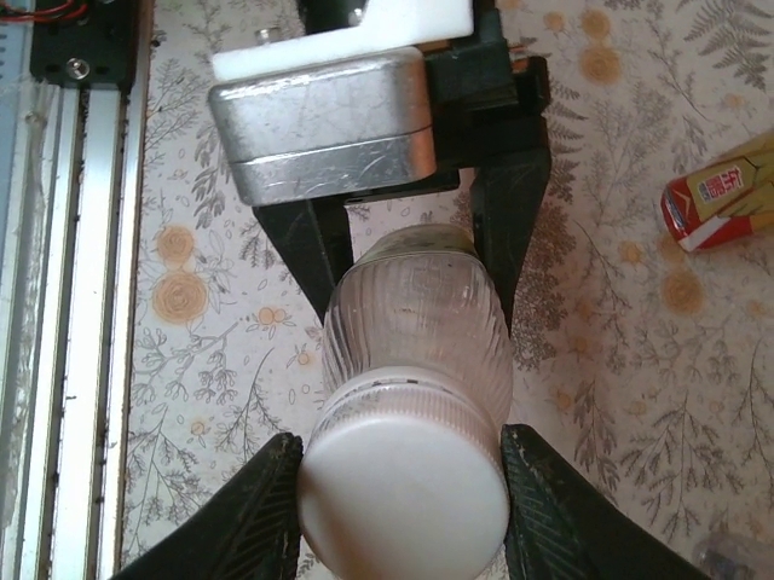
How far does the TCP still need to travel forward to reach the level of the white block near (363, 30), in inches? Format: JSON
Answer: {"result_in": 1.1}
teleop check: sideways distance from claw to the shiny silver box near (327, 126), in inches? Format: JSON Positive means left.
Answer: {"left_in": 0.5}
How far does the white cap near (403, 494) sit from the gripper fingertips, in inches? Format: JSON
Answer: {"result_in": 0.4}
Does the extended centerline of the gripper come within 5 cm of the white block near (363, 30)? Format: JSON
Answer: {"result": false}
